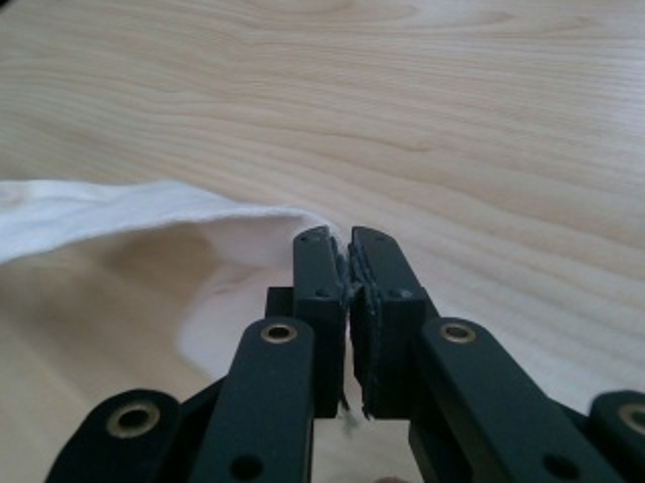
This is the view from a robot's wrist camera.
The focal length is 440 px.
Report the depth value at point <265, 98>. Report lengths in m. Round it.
Approx. 0.24 m

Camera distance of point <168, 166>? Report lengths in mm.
Approx. 225 mm

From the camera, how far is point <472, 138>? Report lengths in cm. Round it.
Approx. 19 cm

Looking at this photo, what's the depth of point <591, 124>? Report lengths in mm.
Approx. 174 mm

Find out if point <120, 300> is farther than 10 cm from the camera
Yes

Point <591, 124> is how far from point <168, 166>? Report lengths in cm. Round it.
Approx. 19 cm

